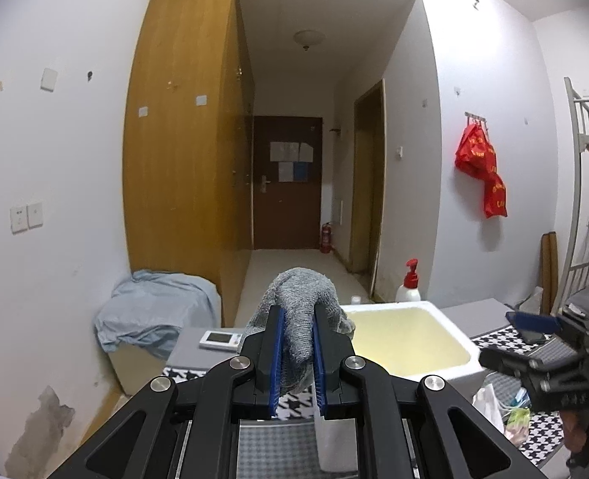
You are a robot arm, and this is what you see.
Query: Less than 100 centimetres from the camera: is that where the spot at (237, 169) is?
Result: No
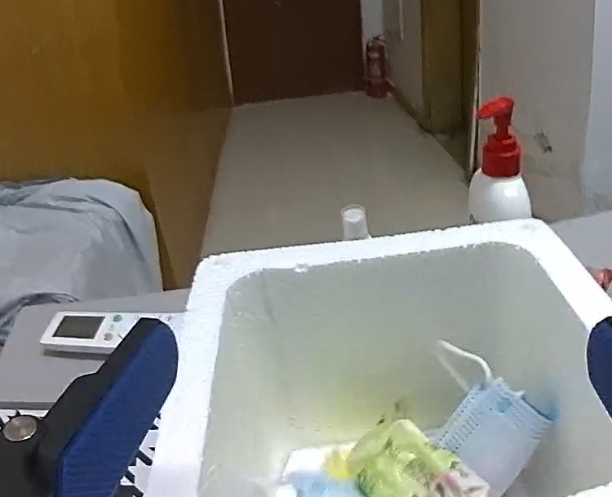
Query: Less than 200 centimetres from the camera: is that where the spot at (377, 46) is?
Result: No
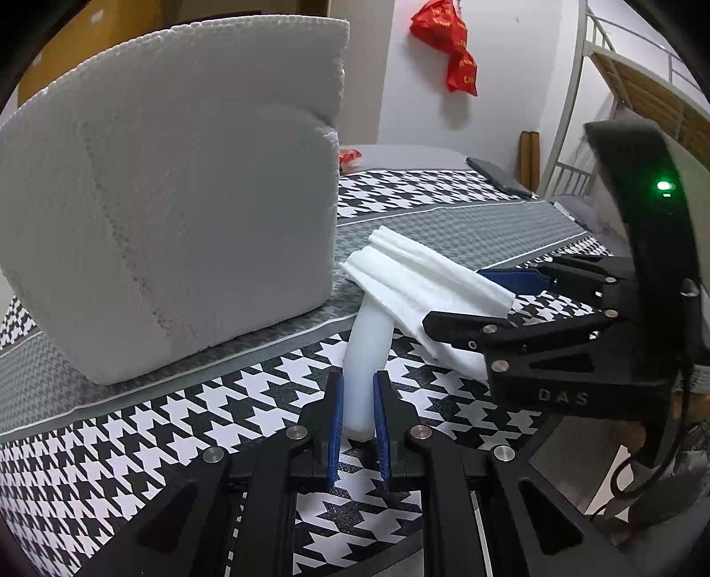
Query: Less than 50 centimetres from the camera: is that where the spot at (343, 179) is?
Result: Yes
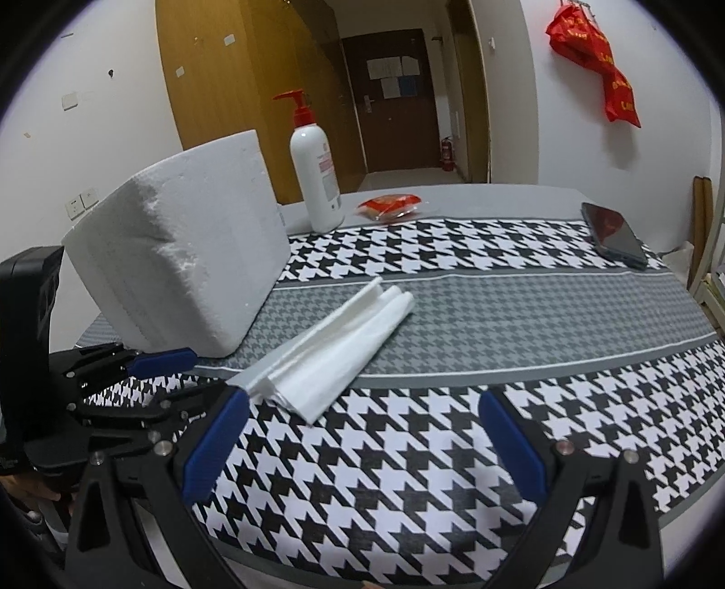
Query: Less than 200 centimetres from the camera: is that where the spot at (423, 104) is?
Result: No
